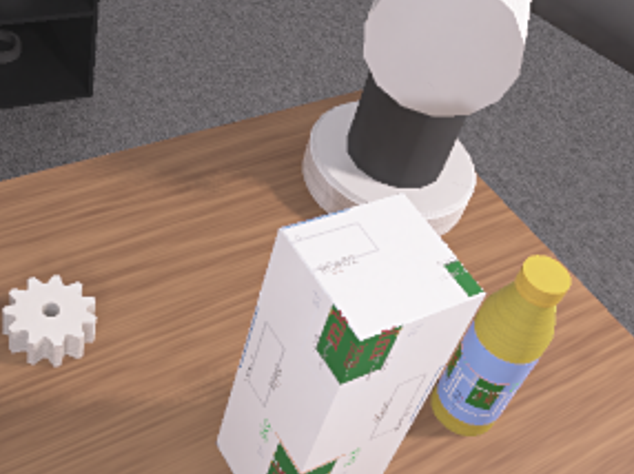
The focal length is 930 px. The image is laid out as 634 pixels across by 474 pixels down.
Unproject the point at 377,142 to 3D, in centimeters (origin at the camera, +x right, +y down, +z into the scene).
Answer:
(4.7, -7.2, 72.1)

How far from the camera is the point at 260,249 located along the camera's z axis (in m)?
0.711

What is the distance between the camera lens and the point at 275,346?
1.576 ft

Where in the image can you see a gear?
(49, 320)

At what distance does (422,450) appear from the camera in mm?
620

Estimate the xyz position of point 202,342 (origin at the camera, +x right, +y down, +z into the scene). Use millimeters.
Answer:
(-78, 73, 639)

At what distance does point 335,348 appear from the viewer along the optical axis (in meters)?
0.429

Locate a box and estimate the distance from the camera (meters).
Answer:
(340, 357), 0.428 meters

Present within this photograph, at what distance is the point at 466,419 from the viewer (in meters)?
0.623

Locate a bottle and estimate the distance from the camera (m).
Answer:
(499,348), 0.570 m

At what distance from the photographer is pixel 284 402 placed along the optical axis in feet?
1.602

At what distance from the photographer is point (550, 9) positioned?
0.671 metres

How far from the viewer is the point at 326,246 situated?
0.443 m
